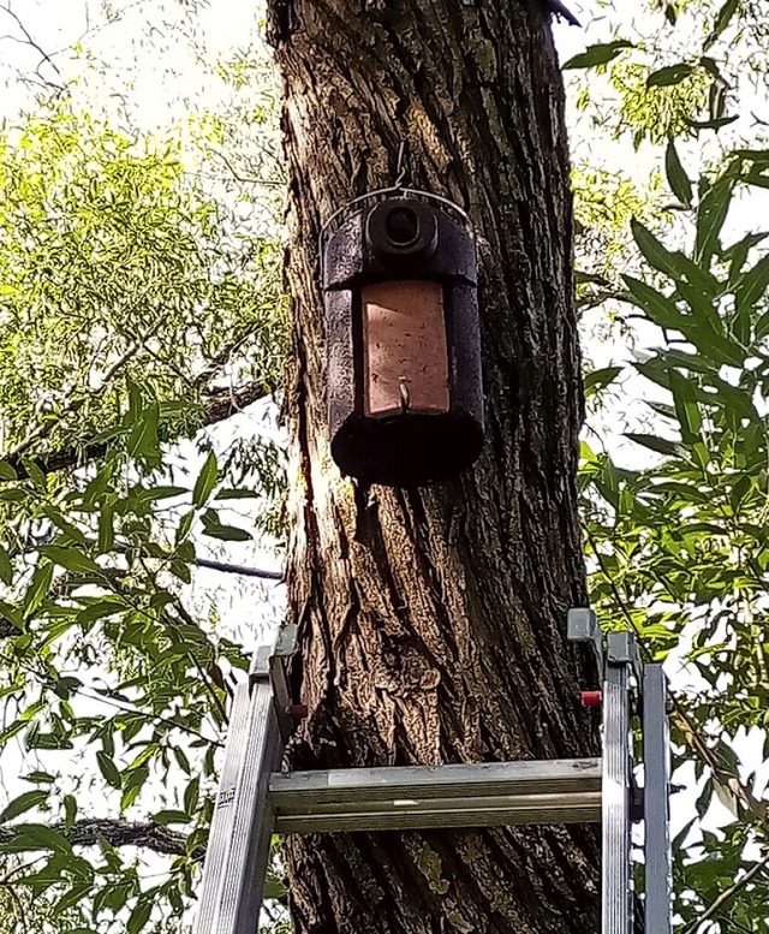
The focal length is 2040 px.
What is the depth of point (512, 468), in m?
1.94
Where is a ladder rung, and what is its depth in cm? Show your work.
Location: (437, 797)
Edges: (272, 802), (598, 790)
Size in pixels = √((598 - 272)² + (802 - 790)²) = 326 px
Actual size ≈ 28.3 cm
Depth = focal length × actual size / size in pixels = 2040 × 28.3 / 326 = 177.1 cm
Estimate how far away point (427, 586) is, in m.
1.88
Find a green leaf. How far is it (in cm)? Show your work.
Location: (672, 261)
Edges: (631, 228), (716, 293)
Size in pixels = √((716 - 631)² + (293 - 228)²) = 107 px
Actual size ≈ 10.1 cm
Depth = focal length × actual size / size in pixels = 2040 × 10.1 / 107 = 192.6 cm
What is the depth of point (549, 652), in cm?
188.6
